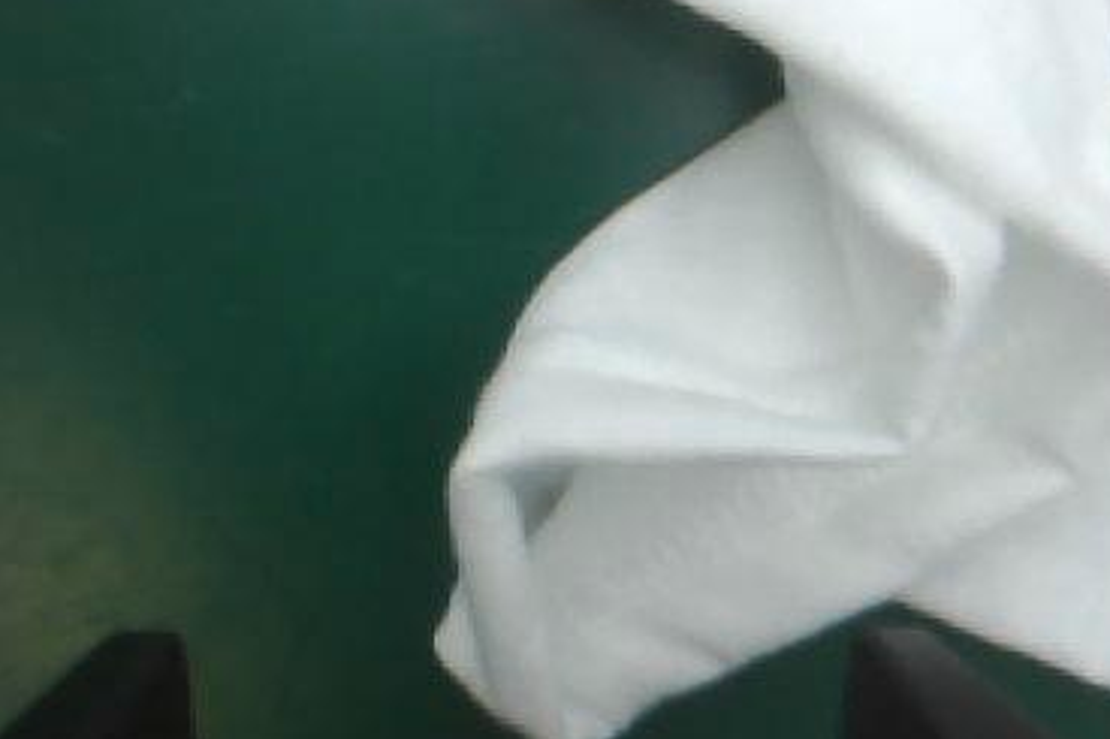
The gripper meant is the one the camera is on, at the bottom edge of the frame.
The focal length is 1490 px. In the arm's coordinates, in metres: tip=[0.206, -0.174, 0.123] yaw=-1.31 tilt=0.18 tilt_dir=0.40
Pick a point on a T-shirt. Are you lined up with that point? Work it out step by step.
T-shirt: at (824, 423)
Going straight down, the gripper lands at: (535, 575)
Error right in the picture ≈ 0.030 m
Error up in the picture ≈ 0.017 m
Picture right, in the arm's axes = (cos(yaw), sin(yaw)) = (cos(-1.31), sin(-1.31)) = (0.258, -0.966)
Picture up, in the arm's axes = (-sin(yaw), cos(yaw)) = (0.966, 0.258)
Move = error right · picture right + error up · picture up = 0.030 · (0.258, -0.966) + 0.017 · (0.966, 0.258) = (0.024, -0.025) m
Goal = tip + move = (0.206, -0.174) + (0.024, -0.025) = (0.230, -0.199) m
Length of the move = √(0.024² + (-0.025)²) = 0.035 m
Lined up (within 0.02 m)? 0.035 ≥ 0.02, so no
